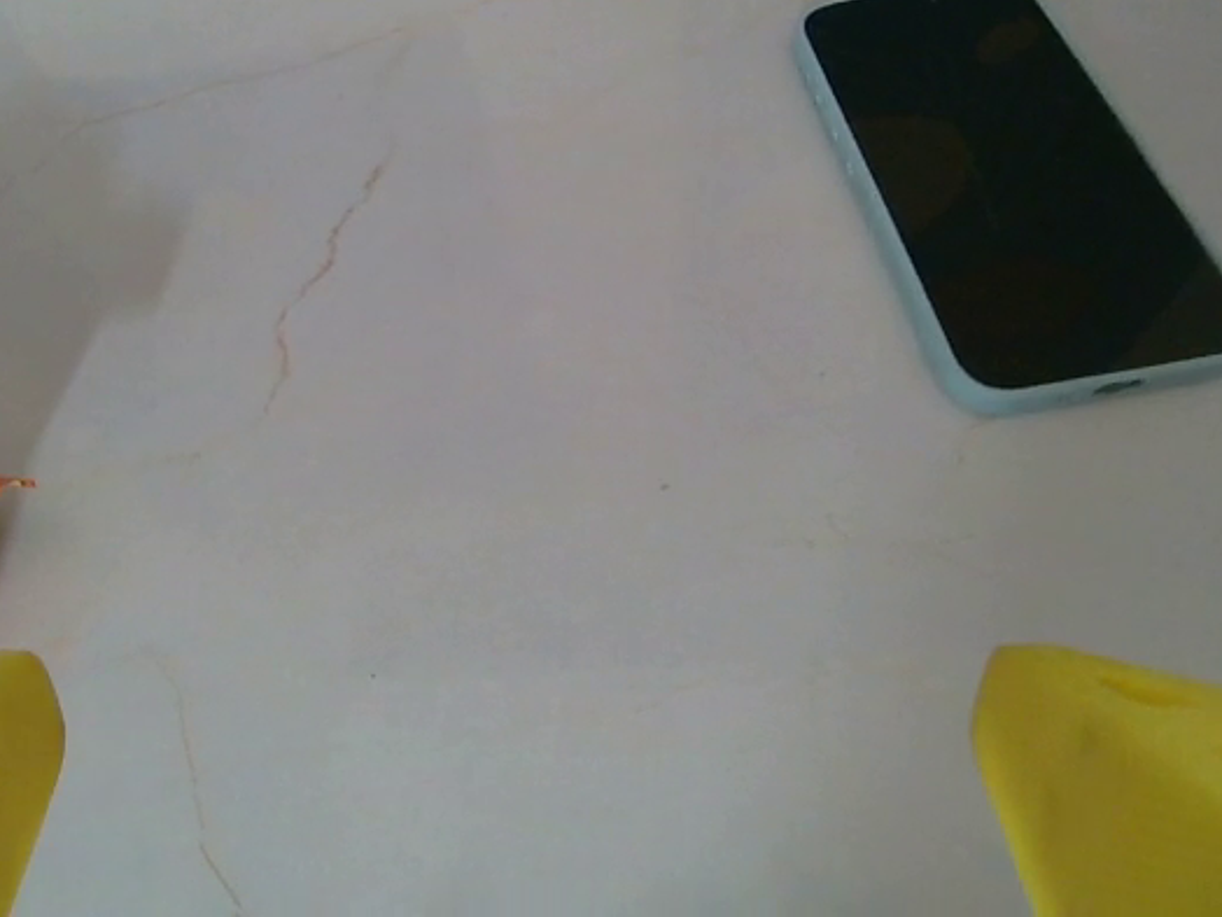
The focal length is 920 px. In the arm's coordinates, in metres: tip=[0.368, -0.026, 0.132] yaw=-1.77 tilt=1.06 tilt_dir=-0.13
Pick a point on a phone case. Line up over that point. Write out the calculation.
Phone case: at (980, 397)
Spot straight below the gripper: (587, 843)
Error right in the image ~ 0.101 m
Error up in the image ~ 0.093 m
Image right, in the arm's axes = (cos(yaw), sin(yaw)) = (cos(-1.77), sin(-1.77)) = (-0.198, -0.980)
Image up, in the arm's axes = (-sin(yaw), cos(yaw)) = (0.980, -0.198)
Move = error right * image right + error up * image up = 0.101 * (-0.198, -0.980) + 0.093 * (0.980, -0.198) = (0.071, -0.117) m
New position = tip + move = (0.368, -0.026) + (0.071, -0.117) = (0.439, -0.143) m
Distance to move = sqrt(0.071**2 + (-0.117)**2) = 0.137 m
Lined up to begin with (within 0.02 m)? 0.137 >= 0.02, so no
